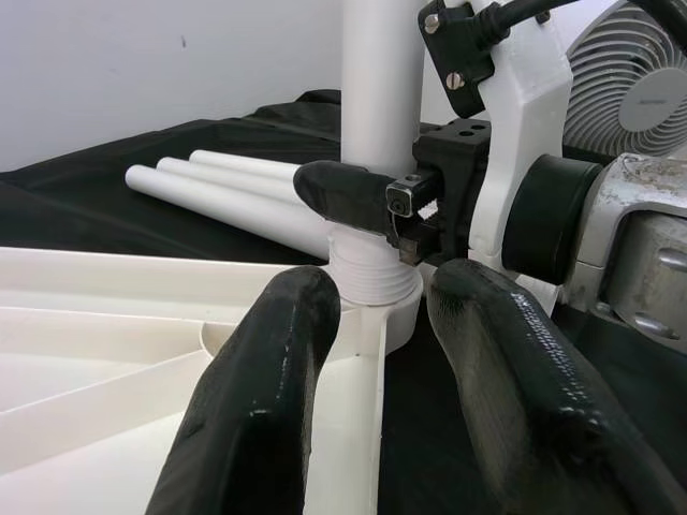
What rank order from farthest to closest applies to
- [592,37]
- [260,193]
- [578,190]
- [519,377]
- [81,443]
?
[592,37] → [260,193] → [81,443] → [578,190] → [519,377]

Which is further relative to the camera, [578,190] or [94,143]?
[94,143]

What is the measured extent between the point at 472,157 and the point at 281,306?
10.2 centimetres

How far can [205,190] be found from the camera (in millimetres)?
363

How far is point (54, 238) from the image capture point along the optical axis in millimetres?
330

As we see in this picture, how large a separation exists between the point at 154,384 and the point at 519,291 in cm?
17.1

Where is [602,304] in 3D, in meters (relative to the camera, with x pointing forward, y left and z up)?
(0.141, -0.082, -0.016)

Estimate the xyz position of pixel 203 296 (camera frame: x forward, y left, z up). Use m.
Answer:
(0.240, 0.080, -0.023)

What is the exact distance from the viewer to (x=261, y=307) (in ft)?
0.251

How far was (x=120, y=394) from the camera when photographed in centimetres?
18.6

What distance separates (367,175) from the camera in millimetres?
188

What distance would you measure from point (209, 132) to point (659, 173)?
1.715ft

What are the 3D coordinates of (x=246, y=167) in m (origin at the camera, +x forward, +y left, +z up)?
(0.381, 0.089, 0.075)

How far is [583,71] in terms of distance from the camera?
1.493ft

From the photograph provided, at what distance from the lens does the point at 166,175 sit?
401 mm

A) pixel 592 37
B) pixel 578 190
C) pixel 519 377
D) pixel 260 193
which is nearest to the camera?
pixel 519 377

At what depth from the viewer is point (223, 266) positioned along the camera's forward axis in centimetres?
23.1

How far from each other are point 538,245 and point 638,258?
0.028 meters

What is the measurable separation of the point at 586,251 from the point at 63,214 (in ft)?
1.281

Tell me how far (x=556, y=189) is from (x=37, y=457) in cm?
21.9

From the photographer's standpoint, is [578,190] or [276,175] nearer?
[578,190]

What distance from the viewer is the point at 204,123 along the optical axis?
0.592 meters

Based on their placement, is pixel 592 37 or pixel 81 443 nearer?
pixel 81 443
